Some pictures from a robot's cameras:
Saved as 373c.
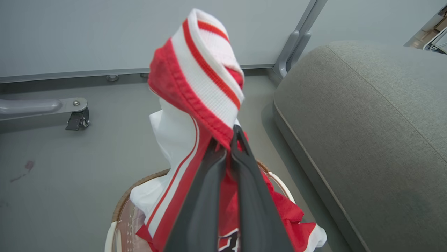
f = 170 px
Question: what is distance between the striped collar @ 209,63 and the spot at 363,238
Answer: ~49.5 cm

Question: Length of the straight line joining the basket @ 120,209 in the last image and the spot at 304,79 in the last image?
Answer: ~47.7 cm

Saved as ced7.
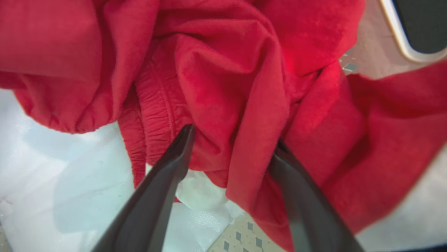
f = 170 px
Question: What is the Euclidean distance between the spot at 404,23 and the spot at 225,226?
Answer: ~18.9 cm

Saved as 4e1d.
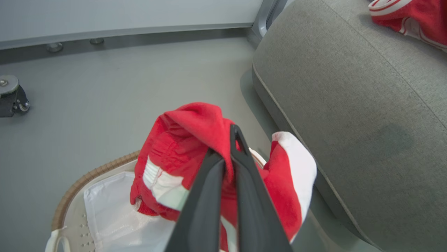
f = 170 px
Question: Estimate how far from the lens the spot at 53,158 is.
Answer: ~33.8 cm

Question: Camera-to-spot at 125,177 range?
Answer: ~26.4 cm

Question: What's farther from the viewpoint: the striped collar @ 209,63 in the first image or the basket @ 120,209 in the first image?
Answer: The basket

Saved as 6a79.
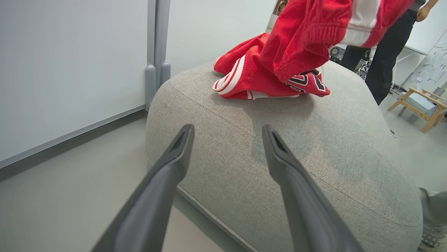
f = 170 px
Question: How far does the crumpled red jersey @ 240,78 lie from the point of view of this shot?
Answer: ~28.1 cm

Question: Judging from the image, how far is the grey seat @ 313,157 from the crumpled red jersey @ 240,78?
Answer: ~17.0 cm

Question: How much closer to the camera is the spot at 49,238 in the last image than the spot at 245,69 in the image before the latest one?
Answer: 29.9 cm

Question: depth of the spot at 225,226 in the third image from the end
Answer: ~15.2 cm

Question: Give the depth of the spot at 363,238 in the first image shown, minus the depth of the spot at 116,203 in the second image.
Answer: 21.3 cm

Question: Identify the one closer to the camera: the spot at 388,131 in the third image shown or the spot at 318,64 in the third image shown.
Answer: The spot at 388,131 in the third image shown

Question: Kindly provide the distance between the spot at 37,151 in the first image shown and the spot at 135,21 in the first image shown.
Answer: ~41.0 cm

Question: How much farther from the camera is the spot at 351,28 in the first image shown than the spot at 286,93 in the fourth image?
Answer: 45.2 cm

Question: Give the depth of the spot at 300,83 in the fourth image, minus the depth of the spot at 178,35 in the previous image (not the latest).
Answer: -33.5 cm

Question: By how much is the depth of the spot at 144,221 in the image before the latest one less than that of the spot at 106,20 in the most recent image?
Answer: 11.8 cm

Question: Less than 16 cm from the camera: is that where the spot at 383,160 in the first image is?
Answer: No

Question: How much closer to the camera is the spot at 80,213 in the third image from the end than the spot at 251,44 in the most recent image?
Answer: 19.1 cm

